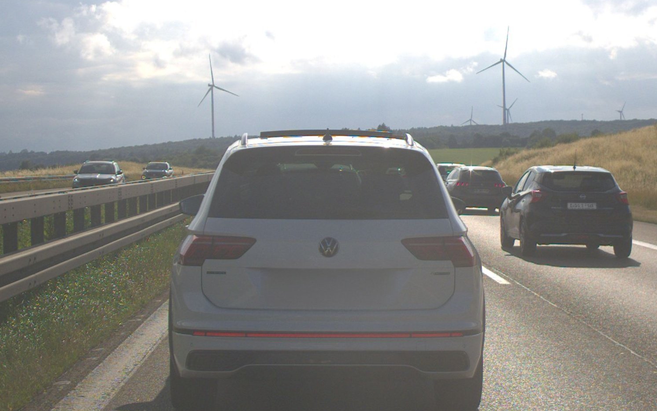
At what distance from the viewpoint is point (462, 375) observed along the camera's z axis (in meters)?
7.88

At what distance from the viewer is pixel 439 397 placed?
7.95 meters

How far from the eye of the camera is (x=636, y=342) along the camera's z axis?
1262 cm

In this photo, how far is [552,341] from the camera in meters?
12.7

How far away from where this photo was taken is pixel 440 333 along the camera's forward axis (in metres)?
7.93

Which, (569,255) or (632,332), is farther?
(569,255)

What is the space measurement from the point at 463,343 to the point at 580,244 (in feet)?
52.6

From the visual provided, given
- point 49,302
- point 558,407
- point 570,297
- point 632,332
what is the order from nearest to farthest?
1. point 558,407
2. point 49,302
3. point 632,332
4. point 570,297

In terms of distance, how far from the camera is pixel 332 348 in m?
7.82

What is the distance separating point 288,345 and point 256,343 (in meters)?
0.18

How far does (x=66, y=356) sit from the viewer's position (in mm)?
11139

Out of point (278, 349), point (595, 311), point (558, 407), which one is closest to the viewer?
point (278, 349)

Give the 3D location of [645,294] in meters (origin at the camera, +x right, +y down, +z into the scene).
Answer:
(3.65, 1.02, 17.39)

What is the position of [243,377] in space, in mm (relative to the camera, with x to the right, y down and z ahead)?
(-443, 894, 7922)

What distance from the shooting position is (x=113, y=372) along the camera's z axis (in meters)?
10.6

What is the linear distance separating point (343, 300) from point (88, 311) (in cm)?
539

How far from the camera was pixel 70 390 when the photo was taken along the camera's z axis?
9.95 metres

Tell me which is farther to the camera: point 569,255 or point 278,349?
point 569,255

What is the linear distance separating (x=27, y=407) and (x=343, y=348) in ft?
7.83

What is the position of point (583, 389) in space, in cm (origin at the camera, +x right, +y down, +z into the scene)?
(168, 121, 999)

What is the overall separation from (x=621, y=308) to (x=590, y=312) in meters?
0.60

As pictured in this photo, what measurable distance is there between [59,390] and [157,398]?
0.88m

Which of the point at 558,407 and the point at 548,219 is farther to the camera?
the point at 548,219
